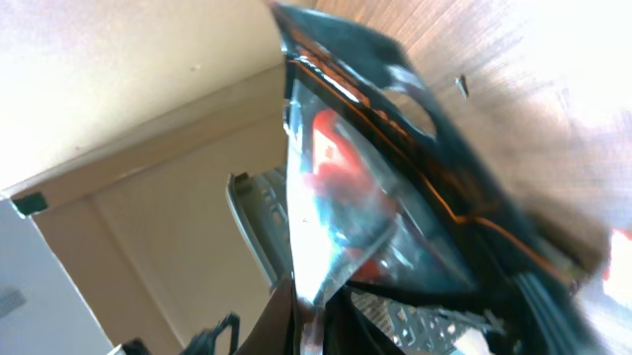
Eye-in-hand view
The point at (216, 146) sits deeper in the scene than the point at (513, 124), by 0.51 metres.
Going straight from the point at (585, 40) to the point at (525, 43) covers 0.04 metres.
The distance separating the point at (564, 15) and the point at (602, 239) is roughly 0.19 metres.
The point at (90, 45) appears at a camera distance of 0.41 metres.
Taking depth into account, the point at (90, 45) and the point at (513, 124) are 0.51 metres apart.
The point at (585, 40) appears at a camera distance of 0.22 metres.
